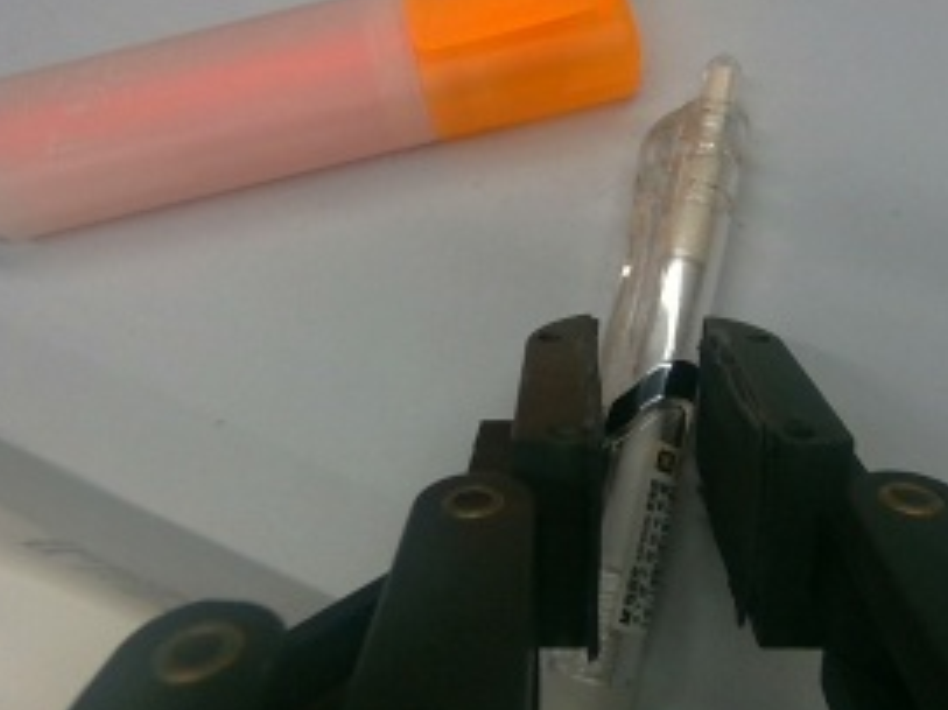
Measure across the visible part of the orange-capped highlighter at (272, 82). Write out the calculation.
True size: about 2.5 cm
Edge pixels: (258, 20), (294, 173)
Size in pixels = sqrt((294 - 258)^2 + (173 - 20)^2) = 157 px
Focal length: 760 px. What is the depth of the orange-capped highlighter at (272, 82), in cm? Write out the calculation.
Depth = focal length * true size / size in pixels = 760 * 2.5 / 157 = 12.1 cm
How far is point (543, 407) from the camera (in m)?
0.078
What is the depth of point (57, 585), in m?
0.090
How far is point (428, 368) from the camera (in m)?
0.118
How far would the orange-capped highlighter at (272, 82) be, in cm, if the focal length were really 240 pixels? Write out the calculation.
Depth = focal length * true size / size in pixels = 240 * 2.5 / 157 = 3.8 cm
